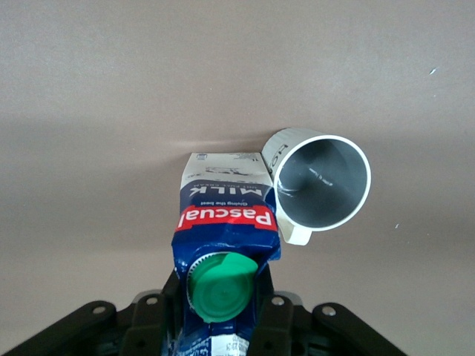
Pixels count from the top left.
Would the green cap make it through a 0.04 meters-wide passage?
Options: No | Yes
Yes
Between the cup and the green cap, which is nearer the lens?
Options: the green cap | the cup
the green cap
